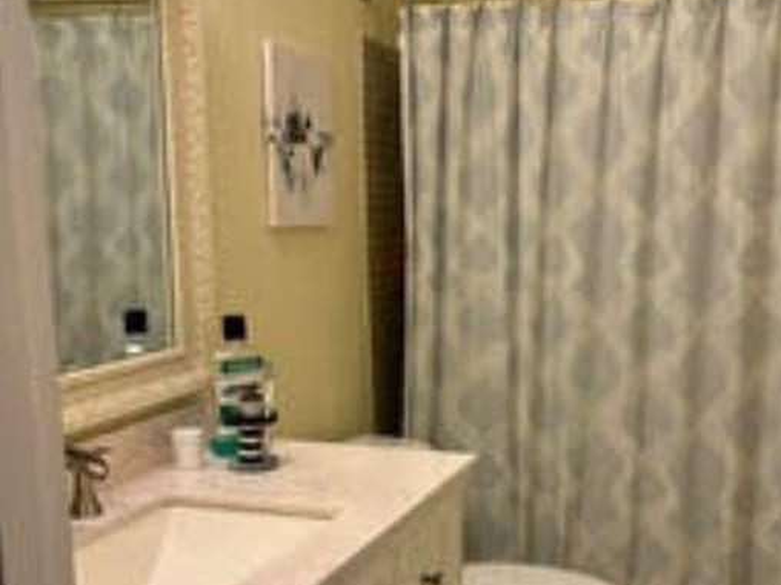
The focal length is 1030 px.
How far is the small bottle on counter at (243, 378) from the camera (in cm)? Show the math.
Endpoints: (238, 312), (233, 462)
Real span ≈ 27.1 cm
Span in the image = √((238 − 233)² + (462 − 312)²) = 150 px
Depth = focal length × real span ÷ span in the image = 1030 × 27.1 ÷ 150 = 186.1 cm
